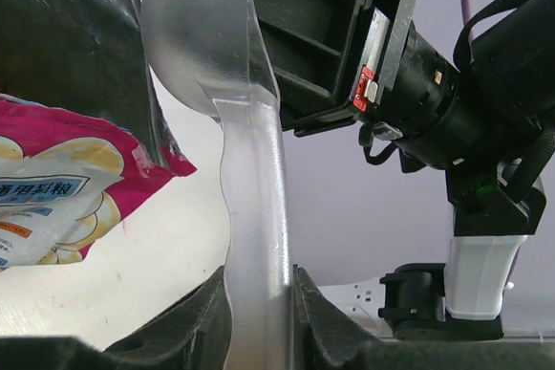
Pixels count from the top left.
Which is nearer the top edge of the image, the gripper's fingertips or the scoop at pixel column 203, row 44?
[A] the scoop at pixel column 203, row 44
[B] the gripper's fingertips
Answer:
A
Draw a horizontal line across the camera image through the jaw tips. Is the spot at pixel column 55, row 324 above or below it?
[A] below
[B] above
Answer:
A
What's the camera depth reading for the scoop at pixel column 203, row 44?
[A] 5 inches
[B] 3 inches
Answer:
A
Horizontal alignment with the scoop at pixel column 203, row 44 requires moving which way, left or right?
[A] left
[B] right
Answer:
A
